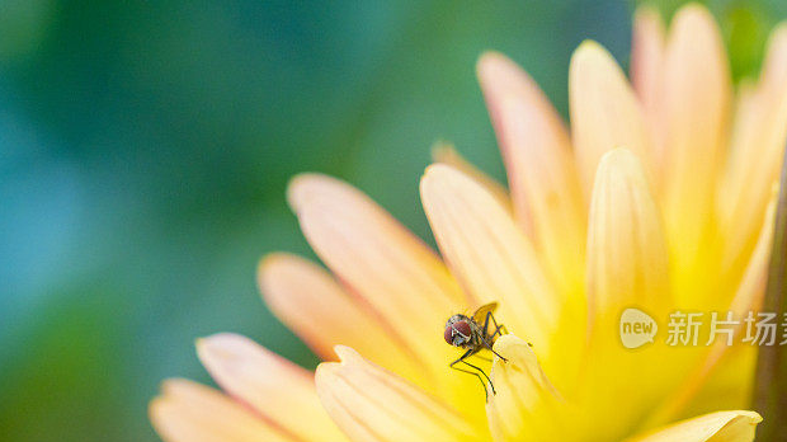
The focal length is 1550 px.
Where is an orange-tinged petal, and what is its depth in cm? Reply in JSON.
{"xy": [692, 131], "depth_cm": 14.8}
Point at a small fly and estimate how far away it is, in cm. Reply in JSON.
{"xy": [474, 339], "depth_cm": 13.2}
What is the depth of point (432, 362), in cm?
14.2
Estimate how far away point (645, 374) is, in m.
0.14
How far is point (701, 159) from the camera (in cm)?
14.7
